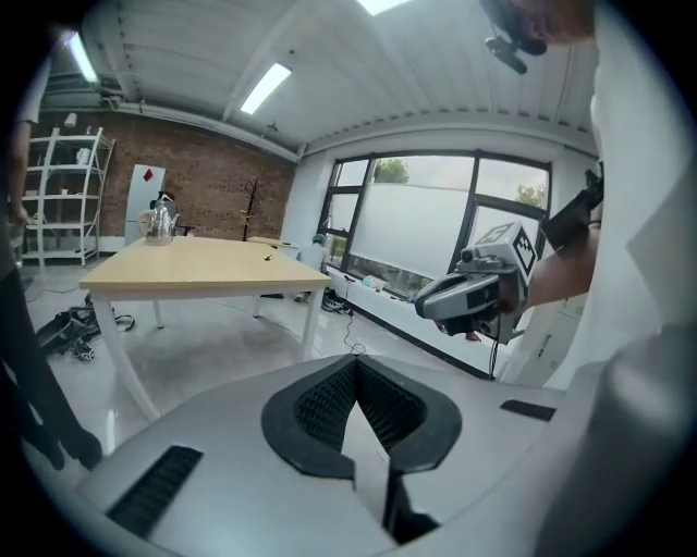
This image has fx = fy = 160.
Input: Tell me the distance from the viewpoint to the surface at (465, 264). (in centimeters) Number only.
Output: 21.2
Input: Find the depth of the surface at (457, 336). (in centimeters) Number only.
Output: 119.1
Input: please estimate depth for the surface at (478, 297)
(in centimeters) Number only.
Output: 16.1
